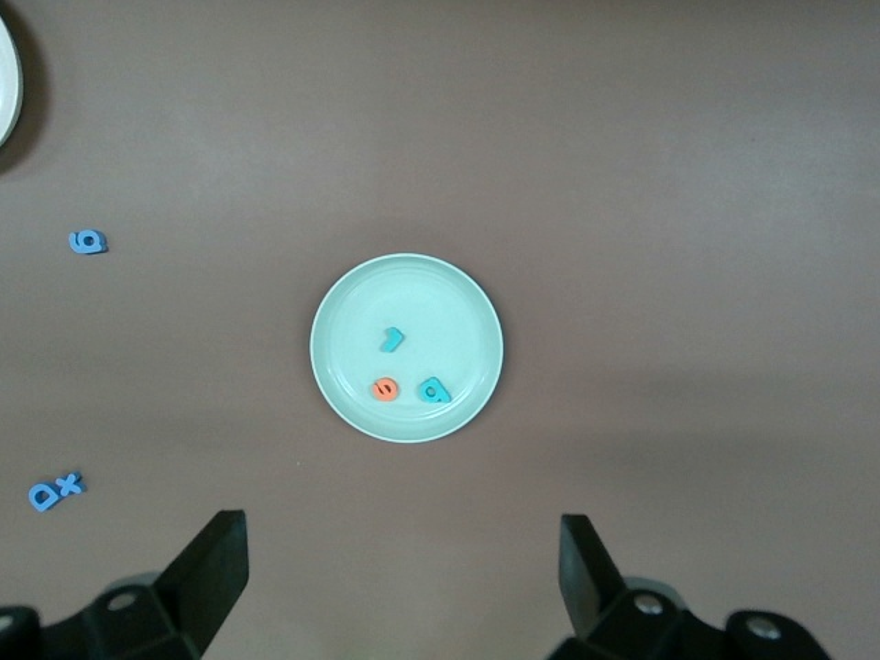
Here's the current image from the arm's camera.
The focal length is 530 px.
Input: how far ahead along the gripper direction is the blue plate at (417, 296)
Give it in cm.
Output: about 40.5 centimetres
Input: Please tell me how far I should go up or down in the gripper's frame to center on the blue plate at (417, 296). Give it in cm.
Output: up 5.1 centimetres
